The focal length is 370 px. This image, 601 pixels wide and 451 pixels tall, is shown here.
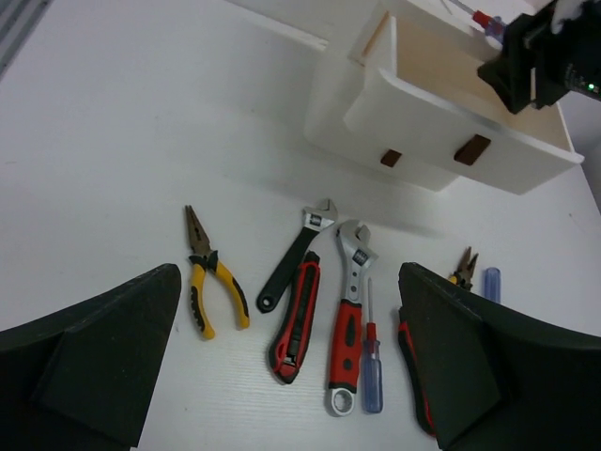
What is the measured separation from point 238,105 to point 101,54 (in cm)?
19.6

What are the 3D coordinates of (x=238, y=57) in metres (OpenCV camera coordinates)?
(-0.105, -0.283, 0.597)

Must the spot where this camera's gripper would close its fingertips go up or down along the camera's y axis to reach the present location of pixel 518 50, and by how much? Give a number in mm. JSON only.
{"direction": "up", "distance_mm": 172}

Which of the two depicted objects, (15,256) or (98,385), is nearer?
(98,385)

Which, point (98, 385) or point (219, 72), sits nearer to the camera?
point (98, 385)

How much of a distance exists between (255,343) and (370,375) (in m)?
0.140

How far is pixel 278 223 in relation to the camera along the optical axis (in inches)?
19.15

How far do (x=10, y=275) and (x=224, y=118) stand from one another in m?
0.322

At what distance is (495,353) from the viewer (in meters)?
0.075

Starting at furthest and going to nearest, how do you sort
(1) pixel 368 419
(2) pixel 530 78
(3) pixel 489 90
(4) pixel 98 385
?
(3) pixel 489 90
(1) pixel 368 419
(2) pixel 530 78
(4) pixel 98 385

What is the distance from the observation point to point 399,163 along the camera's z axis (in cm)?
57.2

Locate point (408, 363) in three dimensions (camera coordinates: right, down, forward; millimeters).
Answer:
(133, 168, 462)

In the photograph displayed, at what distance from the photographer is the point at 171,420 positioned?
348 millimetres

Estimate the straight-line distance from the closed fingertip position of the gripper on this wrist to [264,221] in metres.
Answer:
0.335

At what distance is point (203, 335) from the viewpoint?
1.281 feet

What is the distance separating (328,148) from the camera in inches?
22.58

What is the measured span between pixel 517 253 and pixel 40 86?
2.476ft

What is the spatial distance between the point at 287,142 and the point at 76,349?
1.637 feet

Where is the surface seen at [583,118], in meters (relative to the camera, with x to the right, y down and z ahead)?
(0.636, -0.253, 0.821)

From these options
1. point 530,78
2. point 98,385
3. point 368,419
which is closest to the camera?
point 98,385

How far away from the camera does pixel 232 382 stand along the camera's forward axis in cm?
38.2

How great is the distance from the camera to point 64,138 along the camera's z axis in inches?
17.07

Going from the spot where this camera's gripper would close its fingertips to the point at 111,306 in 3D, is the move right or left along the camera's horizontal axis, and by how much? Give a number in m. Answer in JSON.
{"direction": "left", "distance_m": 0.046}

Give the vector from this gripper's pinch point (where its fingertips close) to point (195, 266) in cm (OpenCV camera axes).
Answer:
(-11.5, 2.4, 26.3)

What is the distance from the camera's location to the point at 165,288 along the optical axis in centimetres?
13.6

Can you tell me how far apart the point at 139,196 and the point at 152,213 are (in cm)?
2.7

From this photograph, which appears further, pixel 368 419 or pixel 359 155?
pixel 359 155
